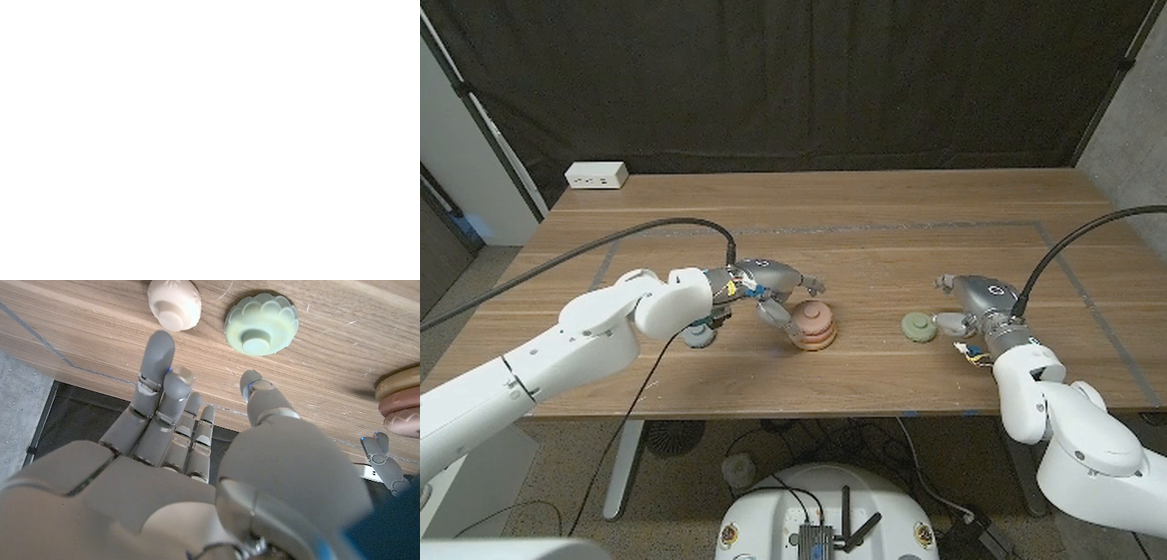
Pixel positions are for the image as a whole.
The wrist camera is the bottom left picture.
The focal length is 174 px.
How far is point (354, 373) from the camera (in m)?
0.20
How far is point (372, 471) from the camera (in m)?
0.70
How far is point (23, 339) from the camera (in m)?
0.37
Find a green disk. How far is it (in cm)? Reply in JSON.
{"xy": [261, 320], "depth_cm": 14.6}
